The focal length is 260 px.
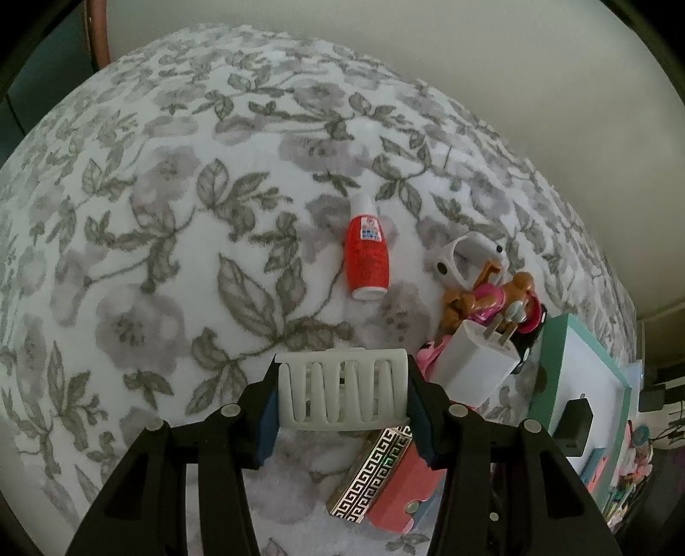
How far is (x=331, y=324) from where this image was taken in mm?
156

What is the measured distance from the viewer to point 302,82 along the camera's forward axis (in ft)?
0.758

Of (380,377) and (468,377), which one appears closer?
(380,377)

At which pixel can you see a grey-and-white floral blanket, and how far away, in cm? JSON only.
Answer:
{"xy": [171, 240], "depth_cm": 14.7}

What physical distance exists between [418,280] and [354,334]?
0.061 m

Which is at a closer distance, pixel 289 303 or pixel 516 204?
pixel 289 303

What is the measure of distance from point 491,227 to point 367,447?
0.706 ft

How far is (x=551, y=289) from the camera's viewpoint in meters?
0.218

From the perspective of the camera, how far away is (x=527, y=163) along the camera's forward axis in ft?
0.969

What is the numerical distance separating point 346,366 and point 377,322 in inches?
2.62

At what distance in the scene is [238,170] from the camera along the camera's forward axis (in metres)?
0.173

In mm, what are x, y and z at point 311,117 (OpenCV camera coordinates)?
(-28, -170, 211)

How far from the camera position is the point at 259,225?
6.46 inches

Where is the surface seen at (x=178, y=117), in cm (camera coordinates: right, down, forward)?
(-16.2, -17.5, 18.0)

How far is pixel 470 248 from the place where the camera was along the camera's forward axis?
182 mm

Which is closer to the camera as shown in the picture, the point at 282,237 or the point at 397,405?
the point at 397,405

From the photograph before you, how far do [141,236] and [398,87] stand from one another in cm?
34.8

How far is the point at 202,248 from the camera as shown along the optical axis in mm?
151

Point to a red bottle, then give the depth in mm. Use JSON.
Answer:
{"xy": [367, 257], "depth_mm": 154}
